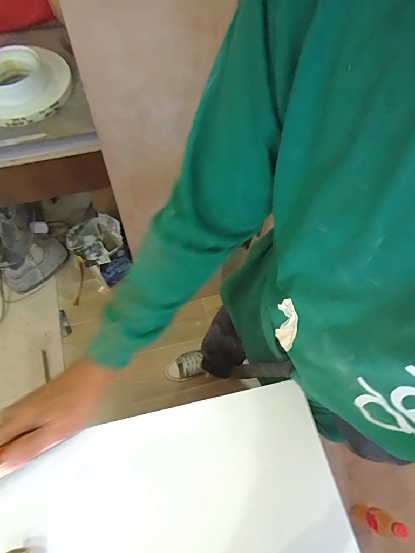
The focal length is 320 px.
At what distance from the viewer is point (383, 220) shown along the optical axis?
0.720 feet

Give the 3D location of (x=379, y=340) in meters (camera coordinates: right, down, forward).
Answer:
(0.139, 0.054, 0.263)

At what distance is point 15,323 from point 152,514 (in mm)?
1297

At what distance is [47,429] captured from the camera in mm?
352

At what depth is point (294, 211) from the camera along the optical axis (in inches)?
11.13

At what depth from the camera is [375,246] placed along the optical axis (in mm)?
234

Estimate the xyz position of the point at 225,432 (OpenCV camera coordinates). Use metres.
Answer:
(0.024, 0.208, 0.410)

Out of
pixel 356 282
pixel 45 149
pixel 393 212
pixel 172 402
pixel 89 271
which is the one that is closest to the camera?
pixel 393 212

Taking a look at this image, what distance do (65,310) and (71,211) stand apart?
1.773 feet

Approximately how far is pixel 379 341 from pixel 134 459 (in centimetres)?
31.7

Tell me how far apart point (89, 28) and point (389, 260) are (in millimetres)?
748

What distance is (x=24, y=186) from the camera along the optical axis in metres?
0.927

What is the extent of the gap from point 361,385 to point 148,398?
1120 mm

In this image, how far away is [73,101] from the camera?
87.2cm

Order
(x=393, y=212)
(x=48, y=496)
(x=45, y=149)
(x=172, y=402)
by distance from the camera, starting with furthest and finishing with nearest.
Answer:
(x=172, y=402) → (x=45, y=149) → (x=48, y=496) → (x=393, y=212)

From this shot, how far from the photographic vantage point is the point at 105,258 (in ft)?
4.299

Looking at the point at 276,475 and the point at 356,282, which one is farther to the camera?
the point at 276,475

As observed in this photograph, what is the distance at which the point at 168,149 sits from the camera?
85.7 cm

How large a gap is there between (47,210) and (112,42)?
1.059 m

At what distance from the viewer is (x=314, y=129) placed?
9.06 inches

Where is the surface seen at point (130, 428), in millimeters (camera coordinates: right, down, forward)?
(-101, 201, 401)

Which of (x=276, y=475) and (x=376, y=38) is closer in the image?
(x=376, y=38)

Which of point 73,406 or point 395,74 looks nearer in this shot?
point 395,74
